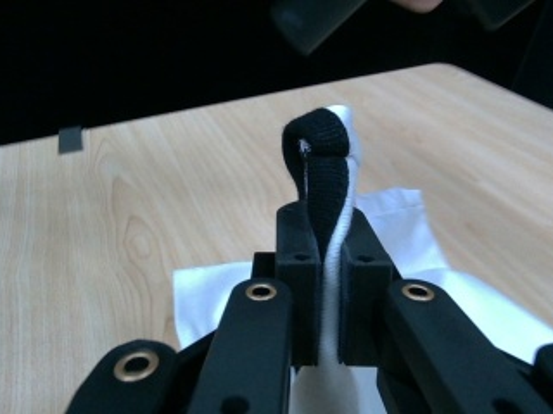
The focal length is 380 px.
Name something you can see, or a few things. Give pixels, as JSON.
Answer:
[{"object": "black band", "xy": [322, 147]}, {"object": "cloth", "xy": [398, 225]}]

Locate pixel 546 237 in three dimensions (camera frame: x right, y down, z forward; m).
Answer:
(0.202, 0.023, 0.276)

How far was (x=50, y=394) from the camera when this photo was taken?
0.607 ft

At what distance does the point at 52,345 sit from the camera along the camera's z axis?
0.204 metres

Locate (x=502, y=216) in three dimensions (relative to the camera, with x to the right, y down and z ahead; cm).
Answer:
(17.8, 0.7, 29.3)

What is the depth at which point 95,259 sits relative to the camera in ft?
0.827

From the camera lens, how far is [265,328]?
61mm

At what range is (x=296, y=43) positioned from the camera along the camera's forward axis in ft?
0.478

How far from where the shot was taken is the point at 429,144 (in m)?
0.374

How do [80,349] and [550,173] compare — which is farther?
[550,173]

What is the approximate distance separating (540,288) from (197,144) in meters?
0.300

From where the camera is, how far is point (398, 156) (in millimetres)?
356

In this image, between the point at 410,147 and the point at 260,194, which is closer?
the point at 260,194

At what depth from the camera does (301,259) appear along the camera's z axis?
0.080m

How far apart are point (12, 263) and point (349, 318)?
255 millimetres

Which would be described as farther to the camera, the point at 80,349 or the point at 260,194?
the point at 260,194

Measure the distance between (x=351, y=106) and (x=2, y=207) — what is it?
35.2 centimetres

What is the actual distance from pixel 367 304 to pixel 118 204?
0.261 m
